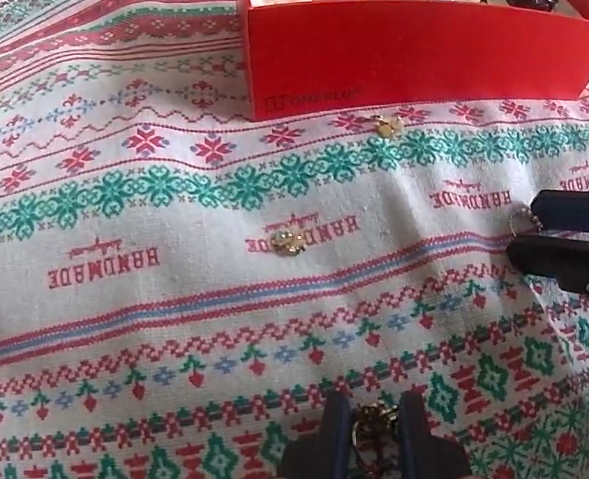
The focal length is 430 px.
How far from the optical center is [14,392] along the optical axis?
118 millimetres

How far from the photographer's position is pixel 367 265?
0.144 meters

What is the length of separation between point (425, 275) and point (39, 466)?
14.5 cm

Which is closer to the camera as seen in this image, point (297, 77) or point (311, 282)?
point (311, 282)

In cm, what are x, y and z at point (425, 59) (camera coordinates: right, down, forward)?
(5.2, -7.8, 16.5)

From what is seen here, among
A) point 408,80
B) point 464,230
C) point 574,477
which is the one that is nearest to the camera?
point 574,477

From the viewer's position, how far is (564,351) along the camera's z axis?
0.124 m

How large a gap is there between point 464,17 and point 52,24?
231mm

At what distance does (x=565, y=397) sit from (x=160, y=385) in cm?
13.0

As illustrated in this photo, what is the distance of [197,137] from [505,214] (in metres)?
0.128

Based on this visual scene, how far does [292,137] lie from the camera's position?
0.172 meters

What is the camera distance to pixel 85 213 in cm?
14.0

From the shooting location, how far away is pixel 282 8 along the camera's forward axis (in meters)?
0.134

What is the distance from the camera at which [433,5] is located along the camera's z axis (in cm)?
14.0

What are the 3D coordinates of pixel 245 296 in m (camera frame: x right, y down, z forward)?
(-0.016, 0.018, 0.136)

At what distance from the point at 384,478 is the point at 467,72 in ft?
0.554

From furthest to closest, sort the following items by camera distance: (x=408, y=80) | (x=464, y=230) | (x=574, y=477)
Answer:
(x=408, y=80) → (x=464, y=230) → (x=574, y=477)

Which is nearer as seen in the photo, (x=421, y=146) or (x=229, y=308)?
(x=229, y=308)

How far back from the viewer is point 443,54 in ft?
0.535

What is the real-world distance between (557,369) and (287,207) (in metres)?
0.112

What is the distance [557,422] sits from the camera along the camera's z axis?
10.9 centimetres

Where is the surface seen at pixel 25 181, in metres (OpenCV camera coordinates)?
(-0.107, -0.026, 0.145)

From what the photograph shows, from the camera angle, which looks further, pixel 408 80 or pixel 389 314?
pixel 408 80
